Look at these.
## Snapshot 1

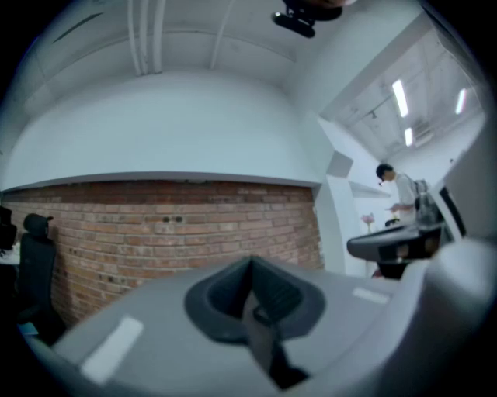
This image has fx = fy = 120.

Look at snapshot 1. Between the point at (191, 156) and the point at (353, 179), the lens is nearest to the point at (191, 156).
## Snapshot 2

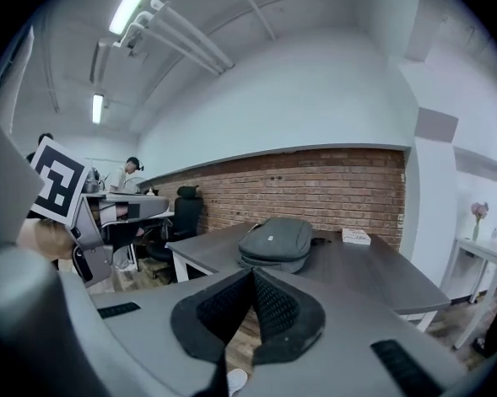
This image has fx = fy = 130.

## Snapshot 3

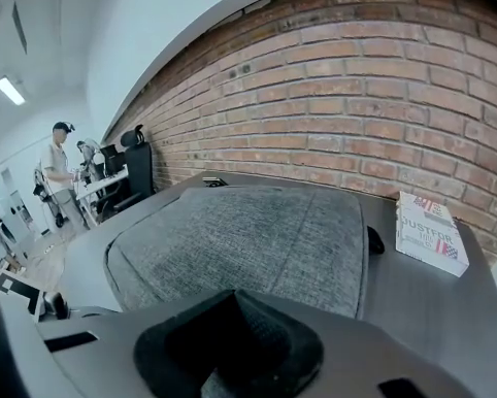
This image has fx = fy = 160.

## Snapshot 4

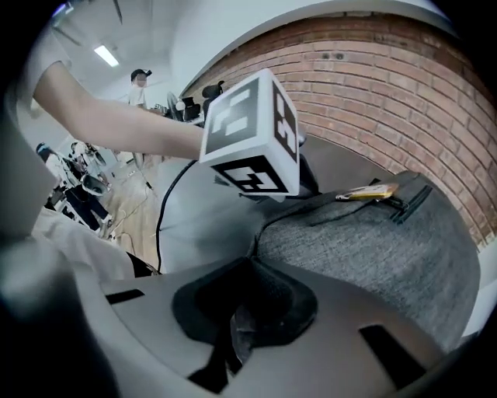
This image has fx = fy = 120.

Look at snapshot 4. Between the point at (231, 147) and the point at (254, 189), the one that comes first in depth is the point at (231, 147).
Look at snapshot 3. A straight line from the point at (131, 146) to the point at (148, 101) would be 0.449 metres long.
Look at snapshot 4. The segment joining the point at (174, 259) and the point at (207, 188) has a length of 0.194 metres.
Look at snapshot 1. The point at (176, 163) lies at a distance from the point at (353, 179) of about 1.727 metres.
